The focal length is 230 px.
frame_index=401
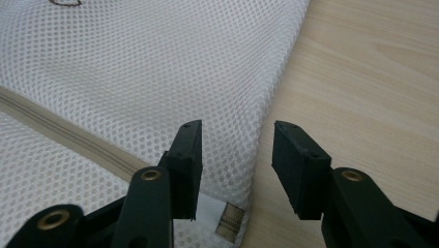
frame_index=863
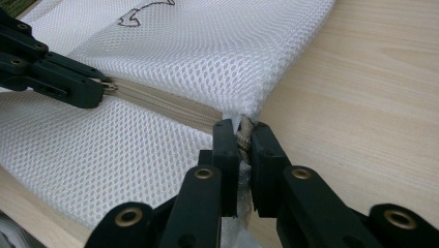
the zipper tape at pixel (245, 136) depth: 97 millimeters.
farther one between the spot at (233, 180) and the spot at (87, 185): The spot at (87, 185).
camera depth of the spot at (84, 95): 156 millimeters.
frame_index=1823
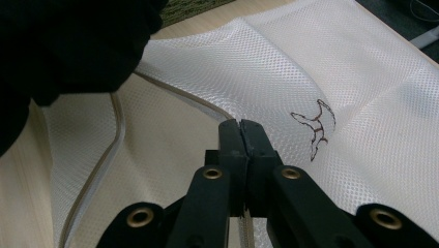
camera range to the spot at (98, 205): 203 millimeters.
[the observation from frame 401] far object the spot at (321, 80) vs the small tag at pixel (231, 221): The spot at (321, 80).
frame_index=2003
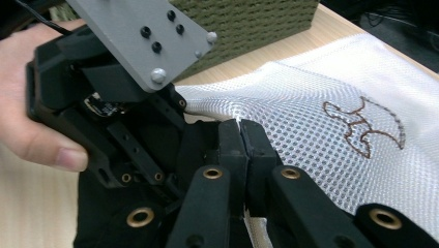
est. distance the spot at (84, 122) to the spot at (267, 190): 84 millimeters.
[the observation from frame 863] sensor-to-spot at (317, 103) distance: 180 millimeters.
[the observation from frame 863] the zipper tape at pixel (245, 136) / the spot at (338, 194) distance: 91 millimeters.
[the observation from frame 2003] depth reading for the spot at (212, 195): 78 millimeters.
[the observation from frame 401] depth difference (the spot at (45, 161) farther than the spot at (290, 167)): 52 millimeters.
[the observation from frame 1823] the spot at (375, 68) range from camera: 303 millimeters.
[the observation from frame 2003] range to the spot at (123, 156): 138 millimeters.
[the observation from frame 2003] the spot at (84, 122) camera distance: 94 millimeters.
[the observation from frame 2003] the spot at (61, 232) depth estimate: 222 millimeters.
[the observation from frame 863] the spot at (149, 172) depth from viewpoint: 129 millimeters.
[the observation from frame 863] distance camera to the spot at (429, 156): 147 millimeters.
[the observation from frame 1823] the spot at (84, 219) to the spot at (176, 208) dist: 177 millimeters.
